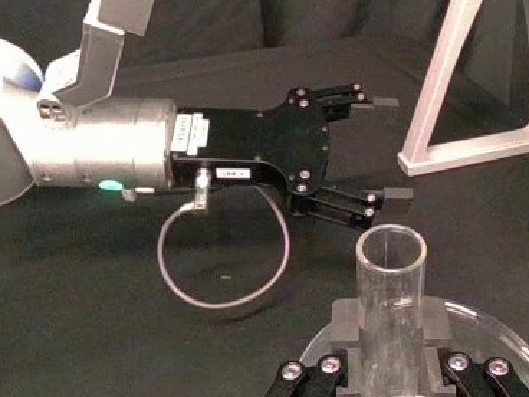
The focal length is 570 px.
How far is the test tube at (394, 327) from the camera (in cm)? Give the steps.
Physical span ≈ 1.5 cm
Opposite edges: (360, 327), (421, 327)
Span in pixels = 421 − 360 = 61 px
Depth = focal length × physical span ÷ span in pixels = 570 × 1.5 ÷ 61 = 14.0 cm
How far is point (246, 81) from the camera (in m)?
0.704
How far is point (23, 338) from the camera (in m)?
0.363
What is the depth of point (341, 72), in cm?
72.6
